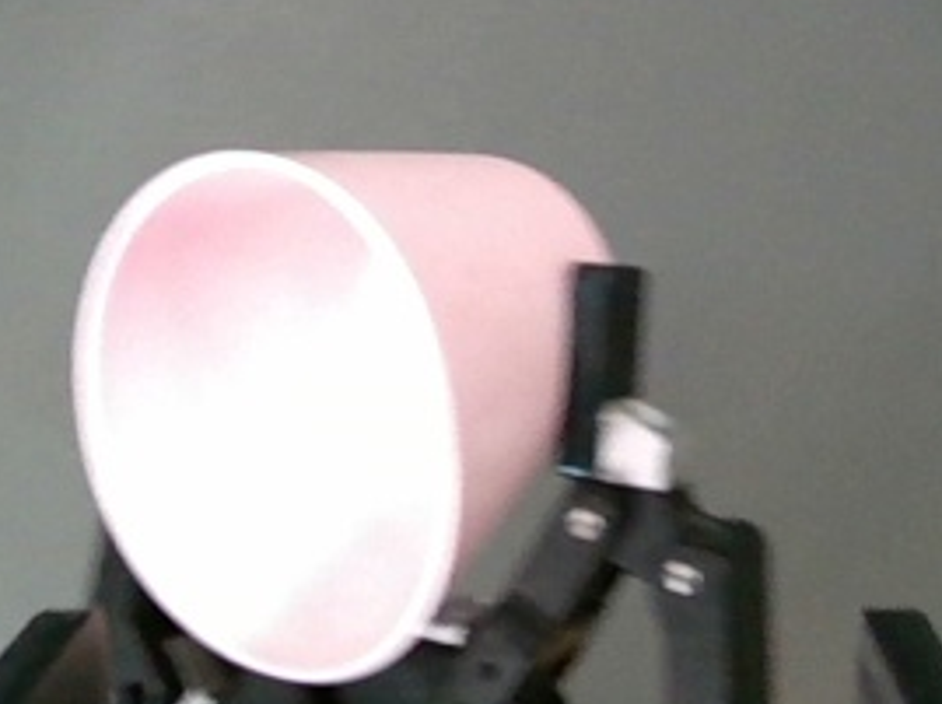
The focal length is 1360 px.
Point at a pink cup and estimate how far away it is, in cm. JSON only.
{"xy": [334, 404], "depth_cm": 26.4}
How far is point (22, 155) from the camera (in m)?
0.724
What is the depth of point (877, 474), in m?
0.718
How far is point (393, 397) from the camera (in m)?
0.263
